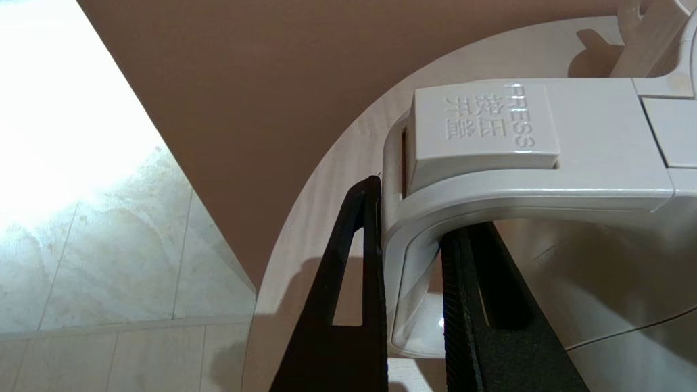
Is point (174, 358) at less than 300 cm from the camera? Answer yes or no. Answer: Yes
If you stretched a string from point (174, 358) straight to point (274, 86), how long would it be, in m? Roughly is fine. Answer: Around 0.80 m, point to point.
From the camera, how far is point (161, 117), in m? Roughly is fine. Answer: I'd say 0.54 m.
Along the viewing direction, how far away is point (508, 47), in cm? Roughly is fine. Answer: Around 39 cm.
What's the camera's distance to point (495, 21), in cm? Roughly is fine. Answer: Its depth is about 44 cm.
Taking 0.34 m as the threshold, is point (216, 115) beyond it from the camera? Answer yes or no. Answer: Yes
